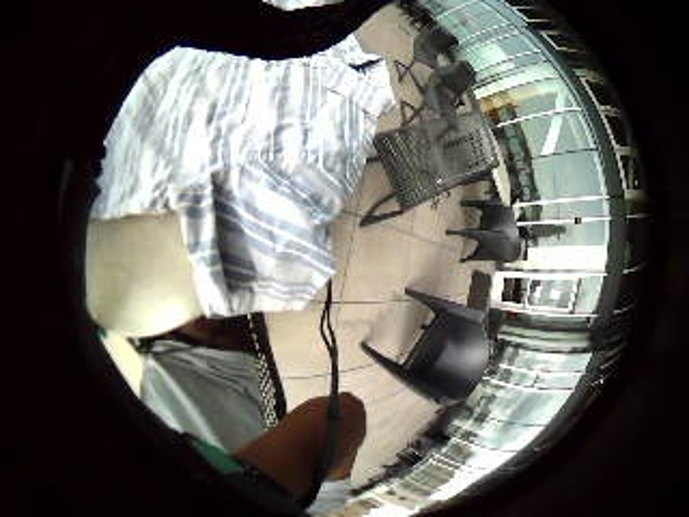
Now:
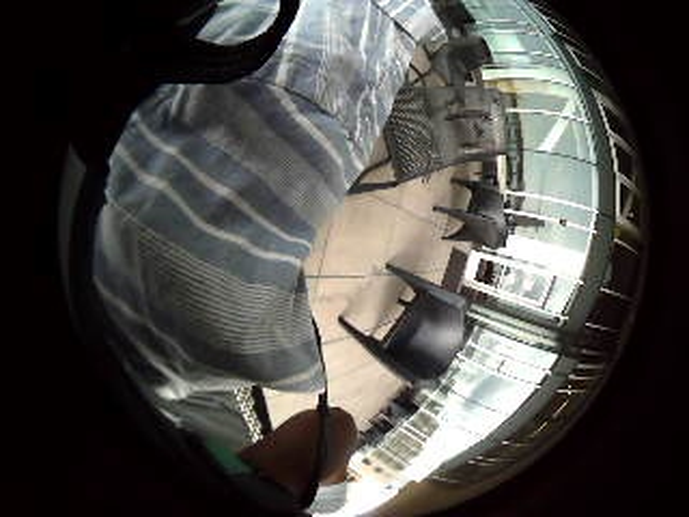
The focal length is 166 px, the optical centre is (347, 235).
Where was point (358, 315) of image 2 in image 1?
[381, 341]
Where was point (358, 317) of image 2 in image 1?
[381, 343]
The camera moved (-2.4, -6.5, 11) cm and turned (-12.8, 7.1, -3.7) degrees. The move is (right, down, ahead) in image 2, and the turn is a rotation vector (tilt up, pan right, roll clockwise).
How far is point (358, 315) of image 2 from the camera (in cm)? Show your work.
In image 1: (381, 341)
Lens distortion: too large to triangulate
Depth ≈ 132.3 cm
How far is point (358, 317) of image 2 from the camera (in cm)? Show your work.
In image 1: (381, 343)
Lens distortion: too large to triangulate
Depth ≈ 133.0 cm
